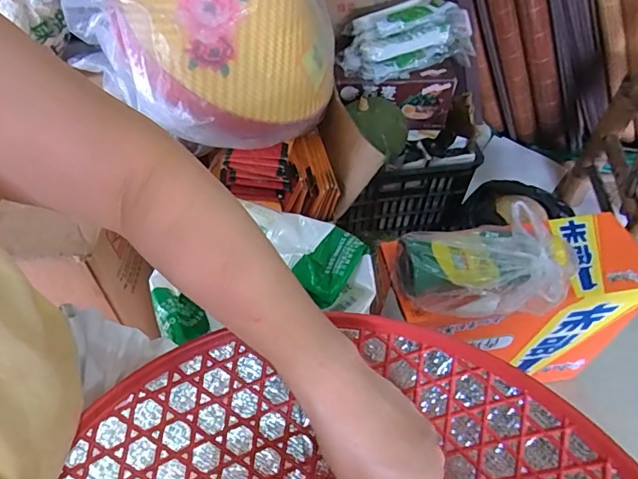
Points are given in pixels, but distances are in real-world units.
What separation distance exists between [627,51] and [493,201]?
1.938 ft

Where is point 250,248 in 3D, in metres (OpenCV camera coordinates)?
(-0.046, 0.006, 0.309)

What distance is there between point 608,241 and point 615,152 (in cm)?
50.4

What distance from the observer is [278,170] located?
2.623ft

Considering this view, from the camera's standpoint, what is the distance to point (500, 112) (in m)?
1.462

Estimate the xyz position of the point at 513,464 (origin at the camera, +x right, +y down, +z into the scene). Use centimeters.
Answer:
(13.0, 15.1, 32.9)

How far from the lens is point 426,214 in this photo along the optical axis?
1.153 meters

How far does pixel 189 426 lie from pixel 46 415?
117 mm

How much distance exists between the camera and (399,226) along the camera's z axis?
1.171 m

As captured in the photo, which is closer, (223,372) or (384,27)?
(223,372)

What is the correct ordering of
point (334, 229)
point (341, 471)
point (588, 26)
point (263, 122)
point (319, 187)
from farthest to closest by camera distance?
point (588, 26) > point (319, 187) > point (263, 122) > point (334, 229) > point (341, 471)

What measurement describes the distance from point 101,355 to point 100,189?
201mm

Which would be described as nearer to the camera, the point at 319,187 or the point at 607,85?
the point at 319,187

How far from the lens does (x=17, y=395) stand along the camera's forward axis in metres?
0.237

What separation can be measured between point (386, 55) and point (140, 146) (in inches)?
30.24

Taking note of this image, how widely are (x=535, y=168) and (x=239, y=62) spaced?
108.3 cm

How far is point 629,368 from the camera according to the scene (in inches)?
43.38

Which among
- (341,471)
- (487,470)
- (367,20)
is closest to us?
(341,471)

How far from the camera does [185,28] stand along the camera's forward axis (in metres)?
0.685

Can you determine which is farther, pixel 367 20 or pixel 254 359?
pixel 367 20

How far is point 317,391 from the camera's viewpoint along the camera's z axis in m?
0.288

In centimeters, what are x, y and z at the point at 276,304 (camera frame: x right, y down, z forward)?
(-2.7, 4.1, 29.7)

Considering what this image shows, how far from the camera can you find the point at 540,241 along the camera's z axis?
69.8 centimetres
